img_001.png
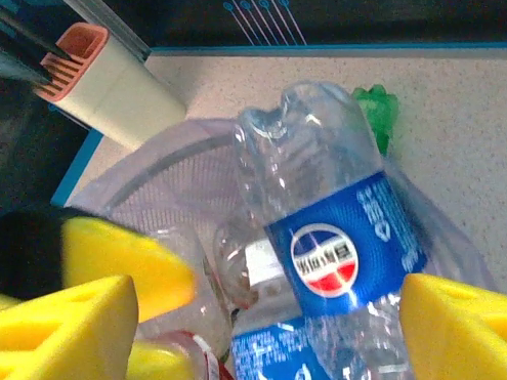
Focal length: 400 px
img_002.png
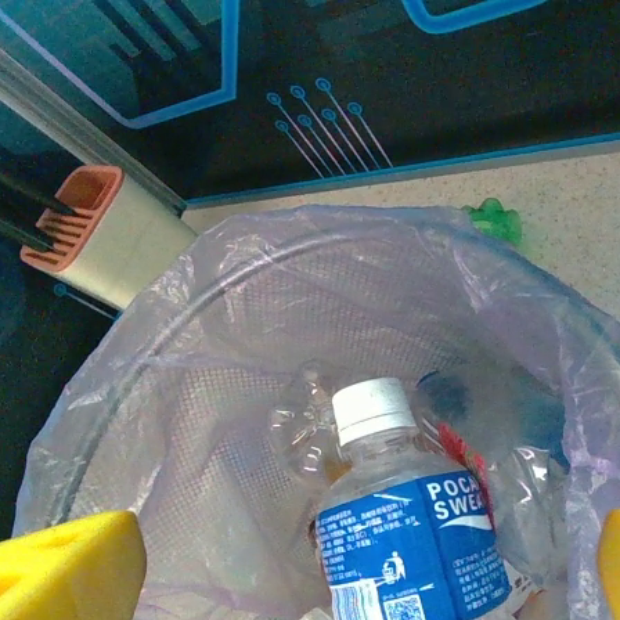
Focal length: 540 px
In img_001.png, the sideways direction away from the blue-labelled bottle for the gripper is left.
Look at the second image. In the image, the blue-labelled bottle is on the right.
